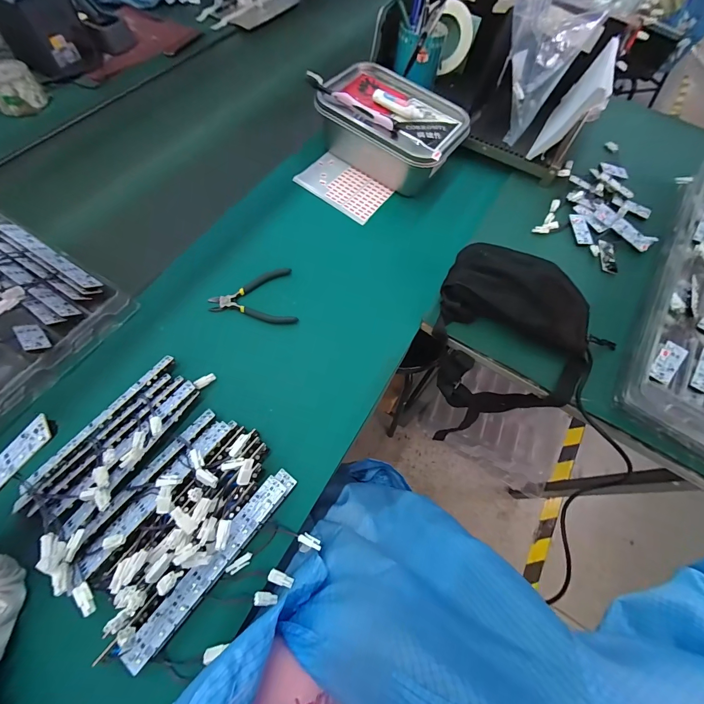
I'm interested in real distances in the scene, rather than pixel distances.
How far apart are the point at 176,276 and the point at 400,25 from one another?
1.991 ft

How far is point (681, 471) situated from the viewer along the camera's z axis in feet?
1.375

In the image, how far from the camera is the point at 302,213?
1.833 feet

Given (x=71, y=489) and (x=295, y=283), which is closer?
(x=71, y=489)

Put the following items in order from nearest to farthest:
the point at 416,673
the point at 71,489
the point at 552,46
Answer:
the point at 416,673 → the point at 71,489 → the point at 552,46

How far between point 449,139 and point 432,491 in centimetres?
100.2

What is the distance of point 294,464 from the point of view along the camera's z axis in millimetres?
393

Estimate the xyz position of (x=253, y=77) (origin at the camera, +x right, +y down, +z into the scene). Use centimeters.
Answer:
(-22.3, -62.1, 75.1)

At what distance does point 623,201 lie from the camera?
595mm

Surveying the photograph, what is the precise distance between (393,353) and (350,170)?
0.376 m

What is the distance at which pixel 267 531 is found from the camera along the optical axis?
361mm

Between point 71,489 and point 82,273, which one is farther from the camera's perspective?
point 82,273

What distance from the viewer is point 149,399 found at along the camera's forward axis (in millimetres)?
401

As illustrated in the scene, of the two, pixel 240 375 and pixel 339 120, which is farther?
pixel 339 120

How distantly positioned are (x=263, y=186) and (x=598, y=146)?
683mm

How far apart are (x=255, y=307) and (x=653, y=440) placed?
1.832ft

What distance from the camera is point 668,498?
39.24 inches

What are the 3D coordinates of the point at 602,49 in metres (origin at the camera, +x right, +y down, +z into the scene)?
(0.439, -0.530, 0.583)

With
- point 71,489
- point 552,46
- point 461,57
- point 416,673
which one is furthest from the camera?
point 461,57

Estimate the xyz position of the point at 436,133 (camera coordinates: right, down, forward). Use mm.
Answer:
(138, -358, 544)

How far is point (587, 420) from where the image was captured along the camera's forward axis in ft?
1.380

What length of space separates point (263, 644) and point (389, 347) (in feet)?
1.126

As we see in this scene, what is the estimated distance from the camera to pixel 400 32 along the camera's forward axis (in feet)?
1.995
